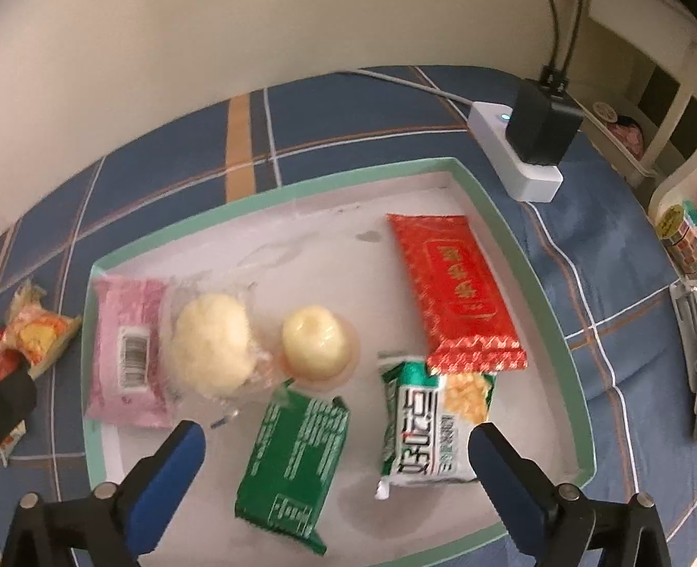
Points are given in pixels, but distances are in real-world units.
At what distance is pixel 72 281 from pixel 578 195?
490 millimetres

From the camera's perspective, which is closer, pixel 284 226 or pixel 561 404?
pixel 561 404

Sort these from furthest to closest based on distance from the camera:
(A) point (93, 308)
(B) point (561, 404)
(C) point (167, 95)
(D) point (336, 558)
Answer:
(C) point (167, 95), (A) point (93, 308), (B) point (561, 404), (D) point (336, 558)

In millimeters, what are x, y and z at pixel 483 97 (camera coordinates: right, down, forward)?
(164, -233, 316)

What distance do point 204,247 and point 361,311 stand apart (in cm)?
12.3

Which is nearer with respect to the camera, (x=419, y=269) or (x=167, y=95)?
(x=419, y=269)

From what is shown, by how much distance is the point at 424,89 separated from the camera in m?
0.32

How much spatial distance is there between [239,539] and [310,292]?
156mm

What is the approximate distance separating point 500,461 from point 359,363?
10.8cm

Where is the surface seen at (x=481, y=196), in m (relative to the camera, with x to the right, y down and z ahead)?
(0.091, -0.062, 0.199)

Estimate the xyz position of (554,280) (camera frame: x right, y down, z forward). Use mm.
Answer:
(148, -8, 194)

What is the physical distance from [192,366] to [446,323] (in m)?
0.13

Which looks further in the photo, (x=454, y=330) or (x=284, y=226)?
(x=284, y=226)

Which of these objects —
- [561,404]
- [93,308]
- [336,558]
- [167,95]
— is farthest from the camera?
[167,95]

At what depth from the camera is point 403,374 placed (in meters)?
0.14

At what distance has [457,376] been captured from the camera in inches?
5.64

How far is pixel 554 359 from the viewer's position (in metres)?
0.15

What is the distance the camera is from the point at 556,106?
6.34 inches

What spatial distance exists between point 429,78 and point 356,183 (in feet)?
0.81

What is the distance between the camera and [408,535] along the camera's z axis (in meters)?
0.13

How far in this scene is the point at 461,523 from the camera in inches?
5.01

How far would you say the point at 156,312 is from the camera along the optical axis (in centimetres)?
17.0

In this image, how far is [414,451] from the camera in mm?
124
